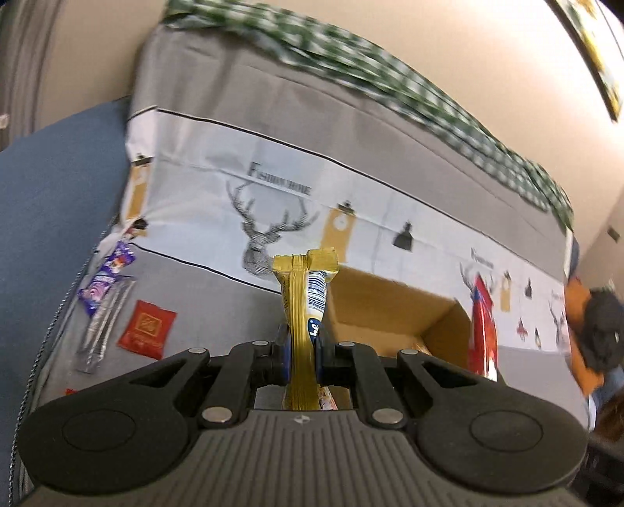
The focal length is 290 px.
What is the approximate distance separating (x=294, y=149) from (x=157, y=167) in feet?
0.88

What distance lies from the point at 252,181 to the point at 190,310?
28.7 centimetres

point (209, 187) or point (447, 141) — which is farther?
point (447, 141)

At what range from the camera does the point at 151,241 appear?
444 mm

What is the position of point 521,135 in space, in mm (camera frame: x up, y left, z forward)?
(463, -803, 772)

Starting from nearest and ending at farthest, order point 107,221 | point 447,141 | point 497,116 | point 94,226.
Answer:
point 94,226 → point 107,221 → point 447,141 → point 497,116

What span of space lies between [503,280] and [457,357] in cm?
51.5

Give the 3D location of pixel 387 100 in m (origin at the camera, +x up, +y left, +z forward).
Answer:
(0.342, -0.180, 0.534)

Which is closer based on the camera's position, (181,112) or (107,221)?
(107,221)

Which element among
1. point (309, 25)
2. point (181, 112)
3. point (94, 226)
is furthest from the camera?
point (309, 25)

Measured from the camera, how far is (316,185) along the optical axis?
57.4 cm

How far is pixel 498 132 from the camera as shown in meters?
0.76

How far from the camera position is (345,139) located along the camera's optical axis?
555mm

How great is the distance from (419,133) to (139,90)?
0.58 metres

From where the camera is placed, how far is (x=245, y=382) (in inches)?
2.95

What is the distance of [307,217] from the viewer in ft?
1.92

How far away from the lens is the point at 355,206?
0.61m

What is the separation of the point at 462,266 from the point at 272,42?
70.3cm

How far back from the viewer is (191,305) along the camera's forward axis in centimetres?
38.5

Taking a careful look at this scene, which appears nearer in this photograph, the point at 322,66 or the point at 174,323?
the point at 174,323

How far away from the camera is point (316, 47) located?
45.4 cm

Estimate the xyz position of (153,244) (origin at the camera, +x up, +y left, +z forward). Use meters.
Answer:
(0.028, 0.250, 0.442)

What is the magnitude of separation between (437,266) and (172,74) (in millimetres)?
732
